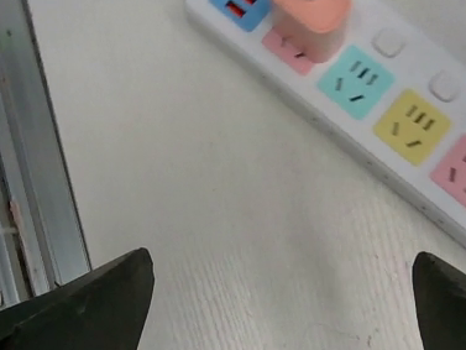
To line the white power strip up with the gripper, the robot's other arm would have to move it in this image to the left.
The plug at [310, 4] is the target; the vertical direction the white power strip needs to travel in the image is up.
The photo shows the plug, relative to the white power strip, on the left.
